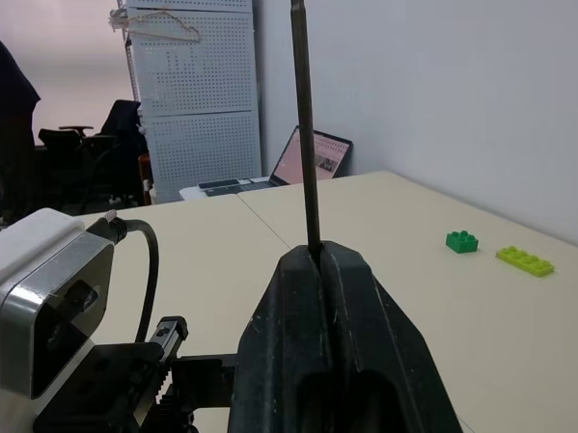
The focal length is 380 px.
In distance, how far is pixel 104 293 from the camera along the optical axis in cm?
14.5

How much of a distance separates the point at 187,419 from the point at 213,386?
0.077ft

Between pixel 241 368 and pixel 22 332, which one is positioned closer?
pixel 241 368

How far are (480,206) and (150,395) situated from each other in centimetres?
71.9

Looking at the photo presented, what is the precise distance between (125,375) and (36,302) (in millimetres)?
55

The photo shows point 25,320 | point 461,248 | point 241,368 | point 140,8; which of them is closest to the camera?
point 241,368

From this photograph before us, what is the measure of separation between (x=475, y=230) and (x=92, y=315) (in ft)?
2.026

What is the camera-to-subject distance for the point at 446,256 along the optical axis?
54.8 cm

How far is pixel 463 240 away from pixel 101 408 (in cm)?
53.2

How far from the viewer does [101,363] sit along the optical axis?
0.151 metres

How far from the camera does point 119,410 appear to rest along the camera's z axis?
0.422 feet

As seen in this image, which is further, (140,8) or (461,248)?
(140,8)

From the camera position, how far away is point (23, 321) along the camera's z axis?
0.101 metres

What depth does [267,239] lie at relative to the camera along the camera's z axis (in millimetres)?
606

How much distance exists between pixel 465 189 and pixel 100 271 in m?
0.745

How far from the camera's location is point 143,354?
154 mm

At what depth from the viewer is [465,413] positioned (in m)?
0.306

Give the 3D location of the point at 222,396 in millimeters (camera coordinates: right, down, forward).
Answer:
(-30, 82, 171)

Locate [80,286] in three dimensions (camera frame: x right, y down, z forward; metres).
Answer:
(-0.069, 0.023, 0.123)

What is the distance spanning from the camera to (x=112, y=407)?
13.0cm

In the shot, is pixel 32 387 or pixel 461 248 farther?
pixel 461 248

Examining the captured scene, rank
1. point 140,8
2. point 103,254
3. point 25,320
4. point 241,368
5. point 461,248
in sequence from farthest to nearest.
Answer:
point 140,8 > point 461,248 > point 103,254 > point 25,320 > point 241,368

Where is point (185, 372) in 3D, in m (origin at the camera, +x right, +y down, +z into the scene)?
(-0.047, 0.071, 0.169)
